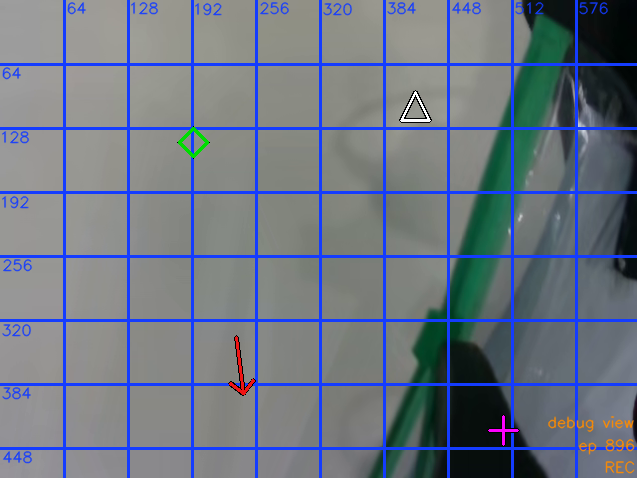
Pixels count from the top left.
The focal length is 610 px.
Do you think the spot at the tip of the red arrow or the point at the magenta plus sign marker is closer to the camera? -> the point at the magenta plus sign marker
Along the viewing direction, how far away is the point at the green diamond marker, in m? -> ~0.326 meters
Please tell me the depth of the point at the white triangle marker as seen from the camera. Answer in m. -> ~0.312 meters
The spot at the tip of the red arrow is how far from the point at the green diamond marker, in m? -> ~0.137 meters
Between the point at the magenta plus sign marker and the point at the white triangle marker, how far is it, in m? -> ~0.243 meters
